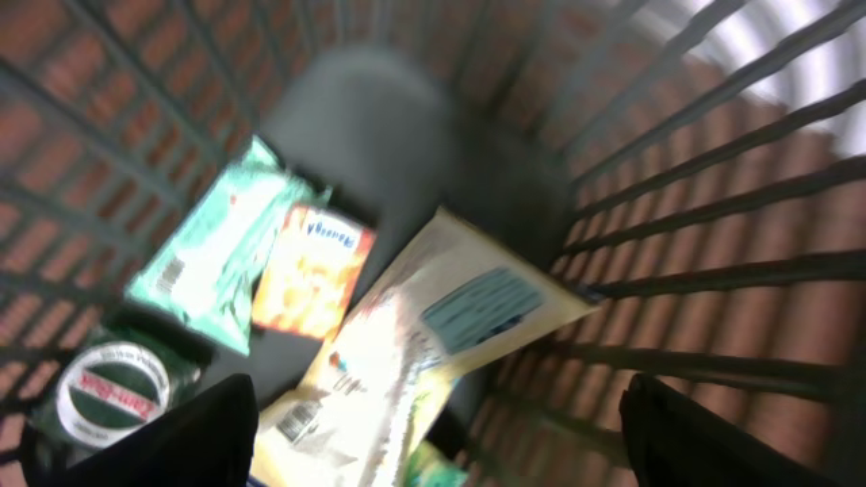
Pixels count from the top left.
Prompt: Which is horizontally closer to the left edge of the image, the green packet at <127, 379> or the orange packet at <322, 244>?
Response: the green packet

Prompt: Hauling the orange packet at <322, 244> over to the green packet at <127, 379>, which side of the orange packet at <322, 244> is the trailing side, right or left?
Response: right

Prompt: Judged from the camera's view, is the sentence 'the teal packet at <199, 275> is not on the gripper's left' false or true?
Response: false

